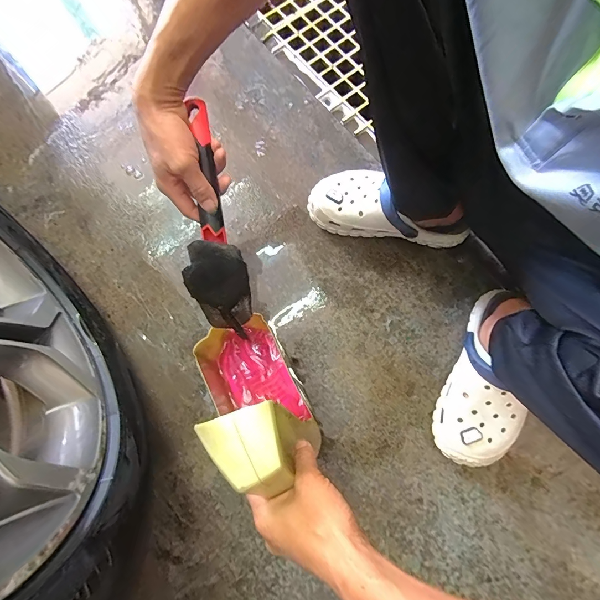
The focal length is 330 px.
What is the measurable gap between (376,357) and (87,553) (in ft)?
1.399

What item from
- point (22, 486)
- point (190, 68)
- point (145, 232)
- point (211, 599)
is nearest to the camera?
point (22, 486)

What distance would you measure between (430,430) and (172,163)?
0.523 metres

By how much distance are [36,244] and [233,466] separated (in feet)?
1.572

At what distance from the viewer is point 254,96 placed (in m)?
0.665

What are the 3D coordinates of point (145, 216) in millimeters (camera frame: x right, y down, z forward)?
(-283, -153, 605)

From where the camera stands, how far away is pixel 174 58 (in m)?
0.339

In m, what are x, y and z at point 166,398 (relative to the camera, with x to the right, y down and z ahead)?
(-0.220, 0.162, 0.542)

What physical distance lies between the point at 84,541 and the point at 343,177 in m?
0.567

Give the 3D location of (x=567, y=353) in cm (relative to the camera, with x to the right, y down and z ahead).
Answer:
(23.4, 4.7, 28.9)

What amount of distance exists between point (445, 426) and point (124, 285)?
575mm

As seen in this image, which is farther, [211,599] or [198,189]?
[211,599]

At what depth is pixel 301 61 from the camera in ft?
2.250

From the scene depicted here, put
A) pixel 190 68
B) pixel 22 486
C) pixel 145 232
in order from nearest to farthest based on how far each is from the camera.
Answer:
pixel 22 486, pixel 190 68, pixel 145 232

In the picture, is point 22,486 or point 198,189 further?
point 198,189

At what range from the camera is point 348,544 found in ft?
0.865

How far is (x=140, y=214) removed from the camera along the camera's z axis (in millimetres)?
606

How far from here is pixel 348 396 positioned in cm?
53.7

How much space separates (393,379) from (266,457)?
0.333 meters

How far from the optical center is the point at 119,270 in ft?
1.924

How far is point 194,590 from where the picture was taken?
479 mm

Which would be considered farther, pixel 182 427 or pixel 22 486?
pixel 182 427

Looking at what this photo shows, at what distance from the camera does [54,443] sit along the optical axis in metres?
0.380
